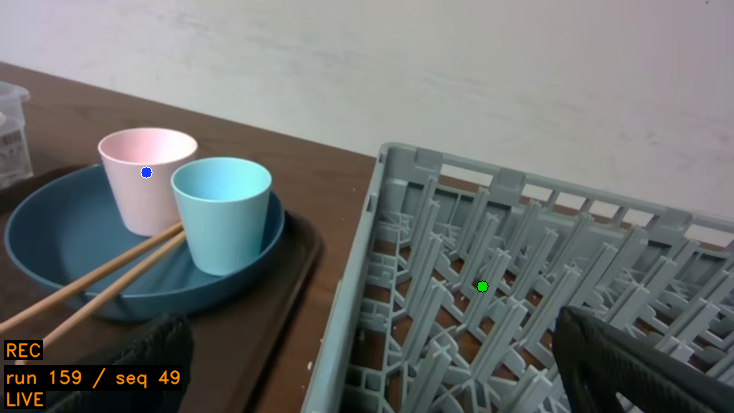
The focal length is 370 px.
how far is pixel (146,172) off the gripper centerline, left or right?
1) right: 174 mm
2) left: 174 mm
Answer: 2
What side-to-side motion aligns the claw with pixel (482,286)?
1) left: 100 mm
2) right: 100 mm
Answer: 2
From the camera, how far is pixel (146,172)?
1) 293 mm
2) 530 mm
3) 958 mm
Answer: 1
